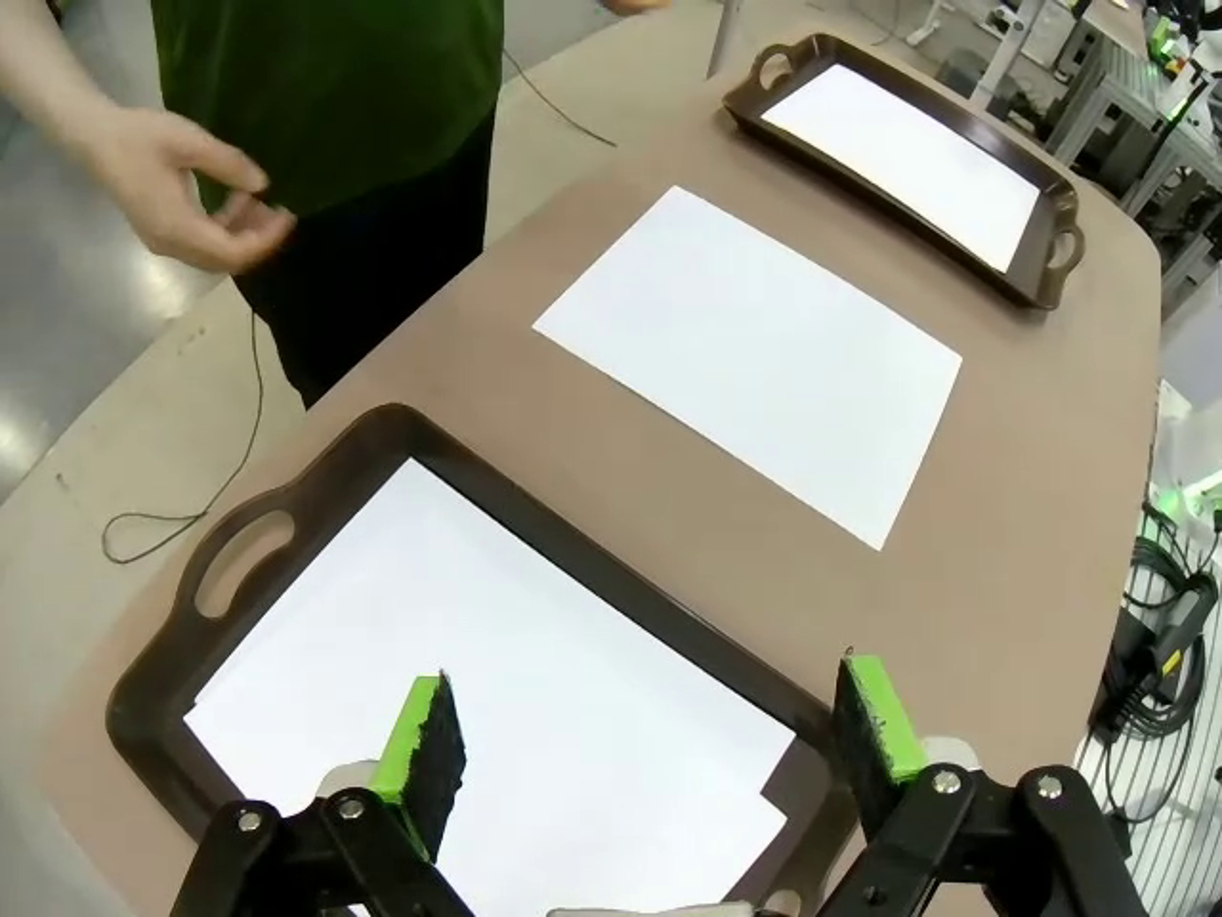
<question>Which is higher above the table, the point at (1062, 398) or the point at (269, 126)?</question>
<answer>point at (269, 126)</answer>
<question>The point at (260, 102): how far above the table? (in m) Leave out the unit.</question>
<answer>0.099</answer>
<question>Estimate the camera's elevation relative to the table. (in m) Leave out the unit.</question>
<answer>0.409</answer>
